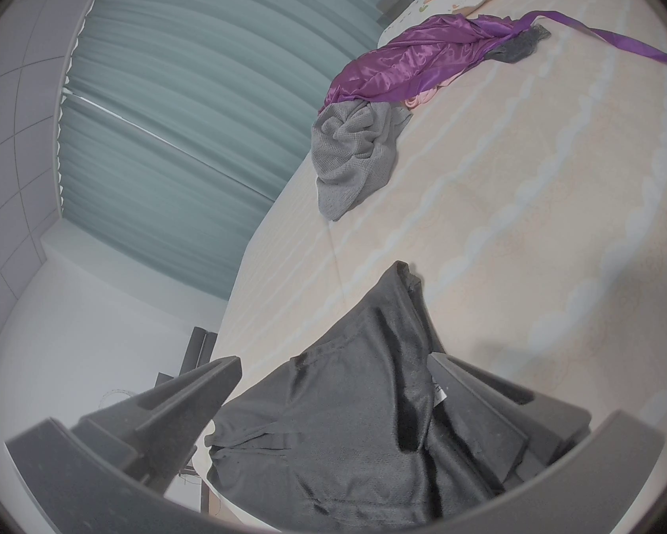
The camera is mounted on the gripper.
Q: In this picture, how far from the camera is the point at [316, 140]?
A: That's 291 millimeters.
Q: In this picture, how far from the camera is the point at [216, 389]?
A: That's 67 millimeters.
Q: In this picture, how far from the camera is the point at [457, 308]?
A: That's 131 millimeters.
